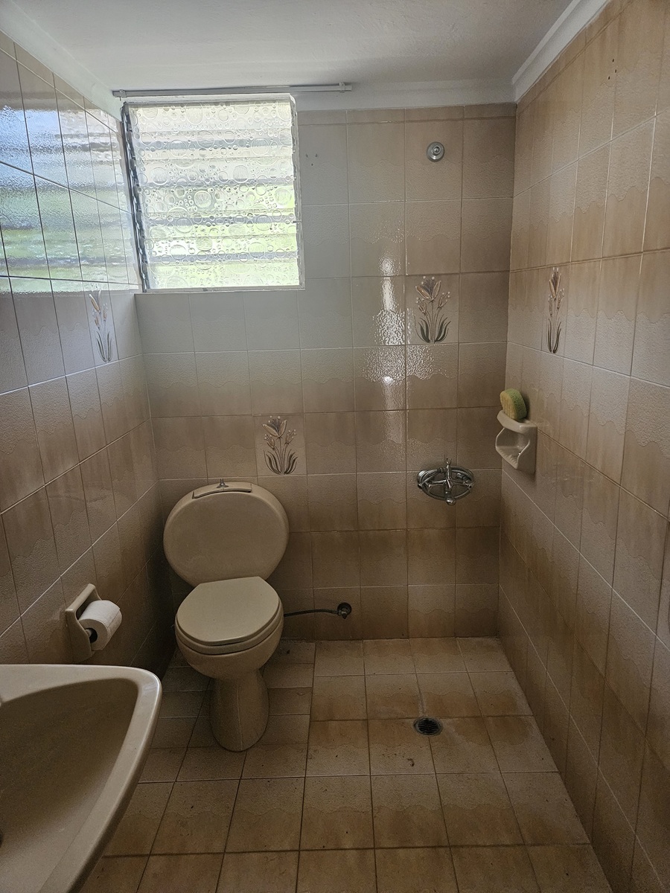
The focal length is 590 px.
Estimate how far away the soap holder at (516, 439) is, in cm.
203.5
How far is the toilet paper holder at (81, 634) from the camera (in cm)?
166.8
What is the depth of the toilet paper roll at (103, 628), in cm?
167.9
